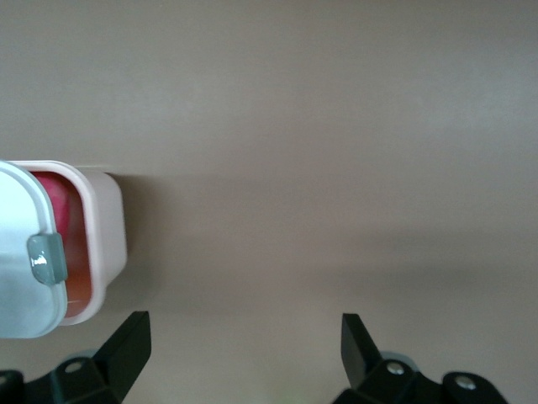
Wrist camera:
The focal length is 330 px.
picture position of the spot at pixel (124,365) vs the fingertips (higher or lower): Lower.
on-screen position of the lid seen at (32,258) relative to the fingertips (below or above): Above.
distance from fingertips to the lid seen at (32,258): 36 centimetres.
